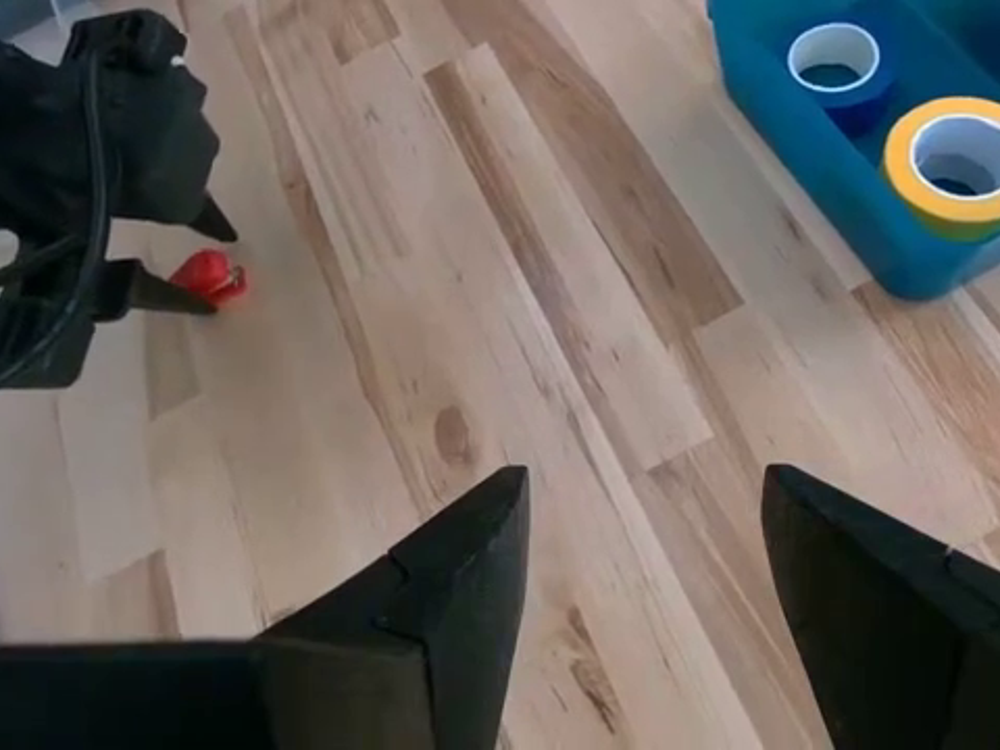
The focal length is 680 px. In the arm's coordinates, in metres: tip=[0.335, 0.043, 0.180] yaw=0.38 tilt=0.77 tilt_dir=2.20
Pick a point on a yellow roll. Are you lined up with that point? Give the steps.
Yellow roll: at (965, 146)
Where the gripper would land if lowered straight down: (728, 589)
Error right in the image ~ 0.114 m
Error up in the image ~ 0.174 m
Image right, in the arm's axes = (cos(yaw), sin(yaw)) = (cos(0.38), sin(0.38)) = (0.929, 0.371)
Image up, in the arm's axes = (-sin(yaw), cos(yaw)) = (-0.371, 0.929)
Move = error right * image right + error up * image up = 0.114 * (0.929, 0.371) + 0.174 * (-0.371, 0.929) = (0.041, 0.204) m
New position = tip + move = (0.335, 0.043) + (0.041, 0.204) = (0.376, 0.247) m
Length of the move = sqrt(0.041**2 + 0.204**2) = 0.208 m
Lined up (within 0.02 m)? 0.208 >= 0.02, so no
